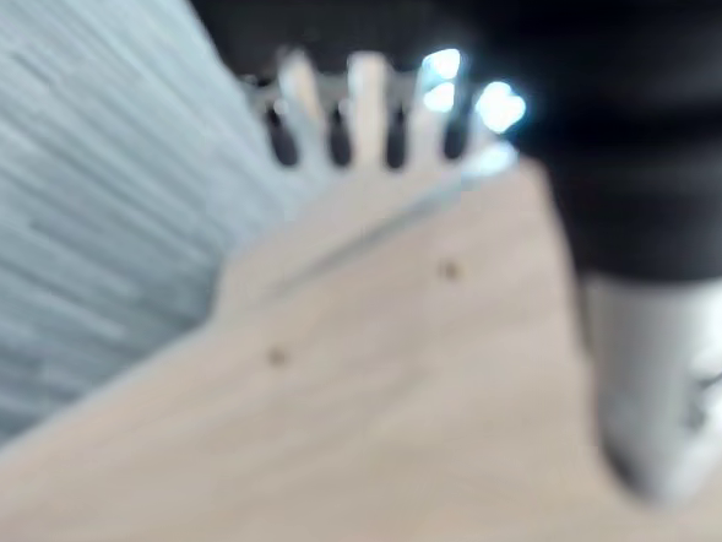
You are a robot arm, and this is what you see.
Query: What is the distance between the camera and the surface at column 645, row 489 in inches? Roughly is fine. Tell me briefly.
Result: Maybe 3 in.
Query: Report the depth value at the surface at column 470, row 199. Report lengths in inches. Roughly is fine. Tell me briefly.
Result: I'd estimate 7 in.
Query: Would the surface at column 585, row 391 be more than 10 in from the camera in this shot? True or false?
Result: False.
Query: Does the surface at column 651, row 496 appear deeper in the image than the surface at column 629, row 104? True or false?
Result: True.
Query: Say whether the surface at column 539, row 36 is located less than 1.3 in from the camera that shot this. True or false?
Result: False.
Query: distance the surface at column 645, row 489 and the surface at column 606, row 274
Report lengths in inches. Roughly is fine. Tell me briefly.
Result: About 2 in, straight-line.
